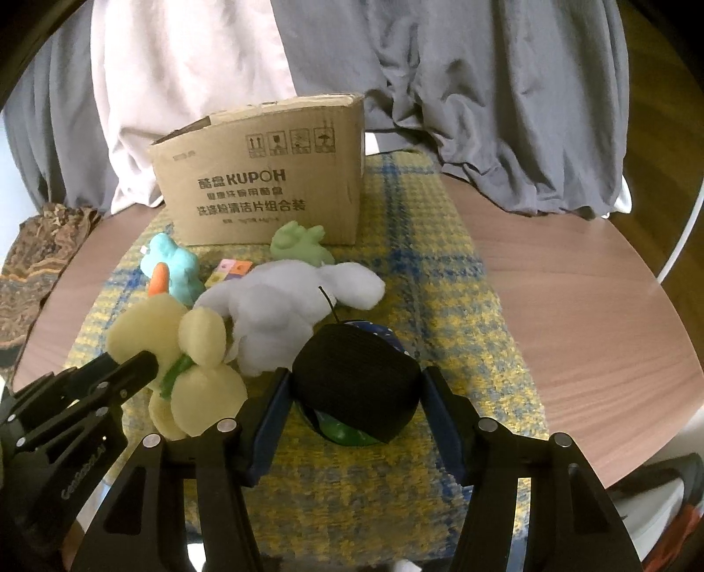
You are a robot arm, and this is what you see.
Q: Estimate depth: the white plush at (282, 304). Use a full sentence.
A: In this image, the depth of the white plush at (282, 304) is roughly 162 millimeters.
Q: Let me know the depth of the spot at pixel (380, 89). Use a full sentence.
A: The image puts the spot at pixel (380, 89) at a depth of 370 millimeters.
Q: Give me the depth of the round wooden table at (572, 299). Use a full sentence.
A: From the viewpoint of this photo, the round wooden table at (572, 299) is 236 millimeters away.
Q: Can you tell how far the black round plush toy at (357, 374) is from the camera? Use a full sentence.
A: The distance between the lens and the black round plush toy at (357, 374) is 101 millimeters.
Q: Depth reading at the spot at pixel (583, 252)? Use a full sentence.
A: From the viewpoint of this photo, the spot at pixel (583, 252) is 296 millimeters away.
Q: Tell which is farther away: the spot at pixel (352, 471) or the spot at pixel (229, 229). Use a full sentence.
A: From the camera's viewpoint, the farther of the spot at pixel (352, 471) and the spot at pixel (229, 229) is the spot at pixel (229, 229).
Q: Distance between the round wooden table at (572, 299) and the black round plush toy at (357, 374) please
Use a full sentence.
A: The straight-line distance between the round wooden table at (572, 299) and the black round plush toy at (357, 374) is 285 millimeters.
